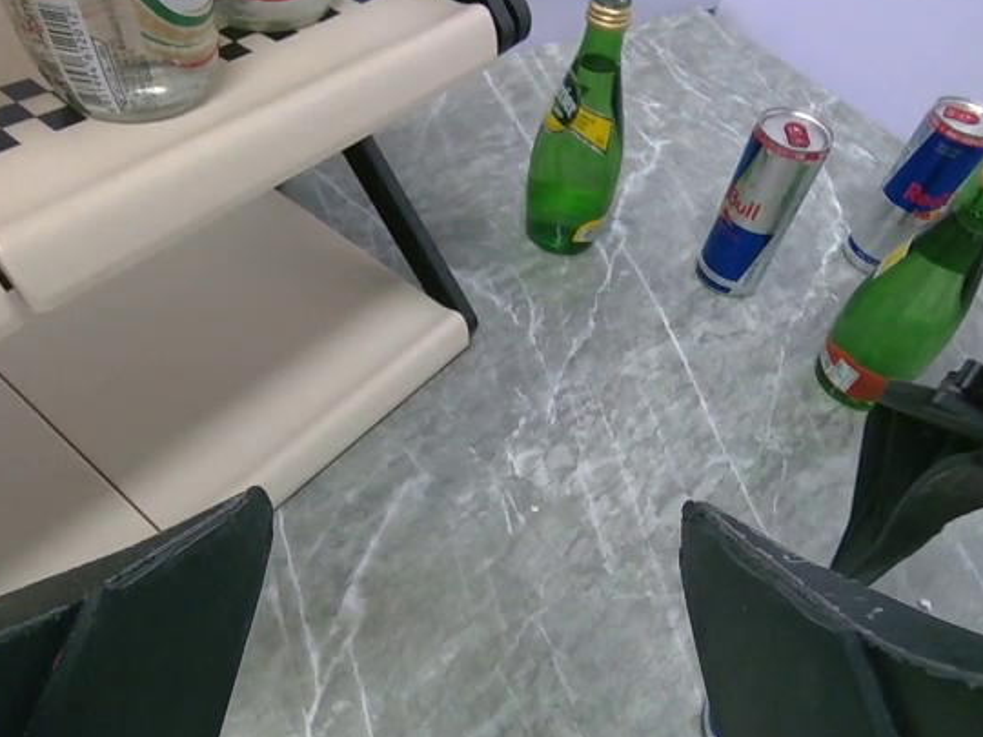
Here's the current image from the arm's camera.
**Question:** If the top tier tows the green bottle located at (574, 161) behind it, which way is the pair heading in the image, right or left?
**Answer:** left

**Question:** If this shot were displayed unmirrored, unlike a selfie preview, is the top tier on the right or left of the green bottle located at (574, 161)?
**Answer:** left

**Question:** For which would a laser rangefinder at the camera measure a longer light flight time: the top tier or the green bottle located at (574, 161)?
**Answer:** the green bottle

**Question:** Making a collage where they overlap and the real depth order is kept, which of the top tier or the green bottle located at (574, 161) goes behind?
**Answer:** the green bottle

